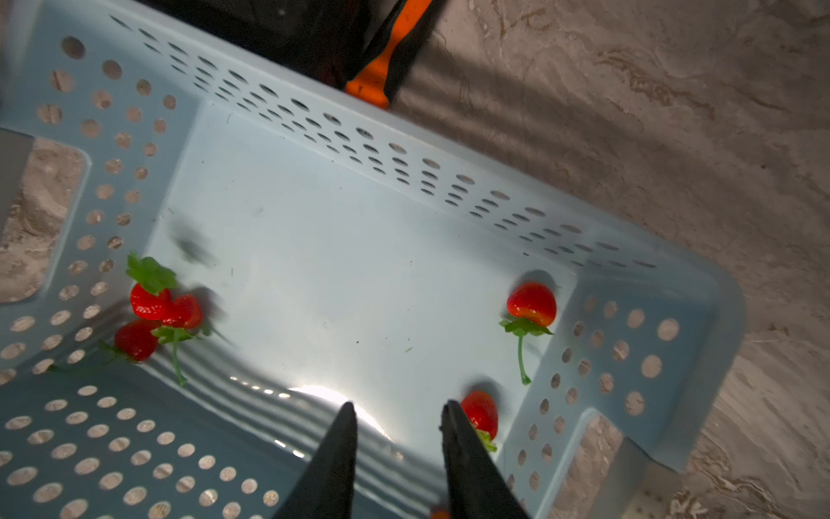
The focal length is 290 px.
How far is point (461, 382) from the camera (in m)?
0.18
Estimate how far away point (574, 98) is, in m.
0.18
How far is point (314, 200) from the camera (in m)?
0.19
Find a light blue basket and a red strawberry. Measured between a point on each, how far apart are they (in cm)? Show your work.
Light blue basket: pixel (359, 240), depth ≈ 18.9 cm
Red strawberry: pixel (151, 307), depth ≈ 18.6 cm
Difference in the image plane ≈ 13.9 cm
Depth difference = 18.9 − 18.6 = 0.3 cm
Straight-line distance = √(difference in the image plane² + depth difference²) = √(13.9² + 0.3²) = 13.9 cm
